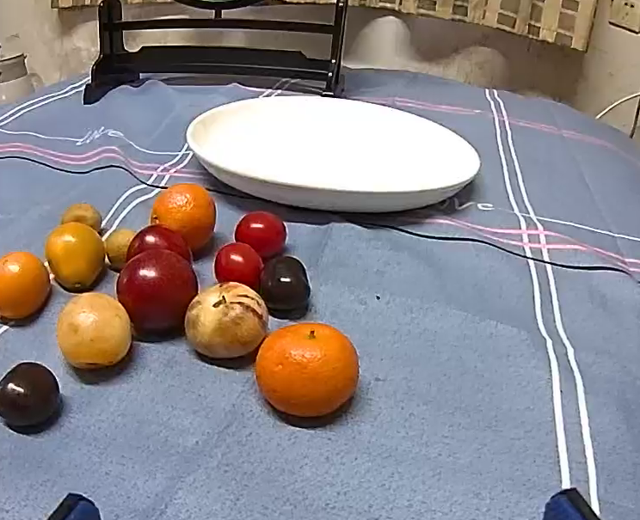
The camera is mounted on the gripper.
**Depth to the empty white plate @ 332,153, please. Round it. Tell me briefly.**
Roughly 50cm.

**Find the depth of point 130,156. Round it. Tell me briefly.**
Looks like 48cm.

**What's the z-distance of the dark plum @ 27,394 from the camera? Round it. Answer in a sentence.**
The depth is 20cm.

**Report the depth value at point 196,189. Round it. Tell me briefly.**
Around 33cm.

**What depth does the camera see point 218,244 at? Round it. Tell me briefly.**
Estimated at 35cm.

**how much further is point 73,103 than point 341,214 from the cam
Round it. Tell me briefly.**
27cm behind.

